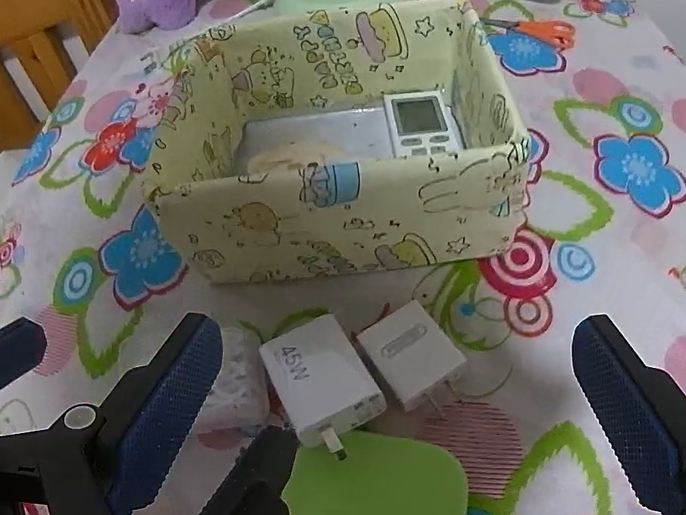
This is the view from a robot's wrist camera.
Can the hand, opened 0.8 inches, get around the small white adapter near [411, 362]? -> nope
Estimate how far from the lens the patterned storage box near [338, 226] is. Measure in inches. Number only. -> 9.2
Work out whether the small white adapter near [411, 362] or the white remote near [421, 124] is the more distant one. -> white remote
